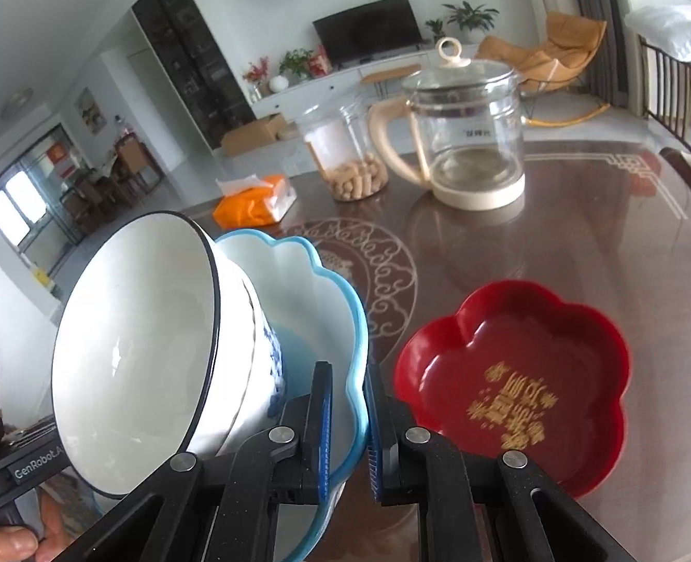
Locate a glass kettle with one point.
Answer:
[468,138]

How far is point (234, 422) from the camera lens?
3.45 inches

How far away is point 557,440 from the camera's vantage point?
16.9 centimetres

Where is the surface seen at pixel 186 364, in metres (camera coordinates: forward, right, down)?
(0.134, -0.075, 0.039)

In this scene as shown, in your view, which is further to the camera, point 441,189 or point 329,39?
point 329,39

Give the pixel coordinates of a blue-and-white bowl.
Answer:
(270, 360)

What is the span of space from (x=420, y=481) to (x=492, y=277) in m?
0.29

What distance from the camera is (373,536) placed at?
0.18 metres

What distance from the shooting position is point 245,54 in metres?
2.49

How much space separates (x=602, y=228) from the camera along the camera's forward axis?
11.67 inches

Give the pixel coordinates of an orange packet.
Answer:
(253,202)

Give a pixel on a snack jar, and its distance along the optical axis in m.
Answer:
(351, 153), 0.466 m

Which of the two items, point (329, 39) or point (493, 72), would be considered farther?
point (329, 39)

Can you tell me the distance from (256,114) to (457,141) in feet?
10.14

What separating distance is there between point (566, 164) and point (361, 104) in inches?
13.30

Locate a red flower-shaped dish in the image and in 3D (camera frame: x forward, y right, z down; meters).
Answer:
(514, 387), at (0.211, 0.130, 0.080)

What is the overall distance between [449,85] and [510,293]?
0.747ft

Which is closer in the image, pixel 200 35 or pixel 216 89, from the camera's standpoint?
pixel 200 35

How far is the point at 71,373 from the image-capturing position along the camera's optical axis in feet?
0.34

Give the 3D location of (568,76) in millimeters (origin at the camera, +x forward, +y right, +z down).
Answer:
(1140, 1210, -1109)

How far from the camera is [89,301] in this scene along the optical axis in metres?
0.12

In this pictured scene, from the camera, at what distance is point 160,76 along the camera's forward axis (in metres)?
3.13
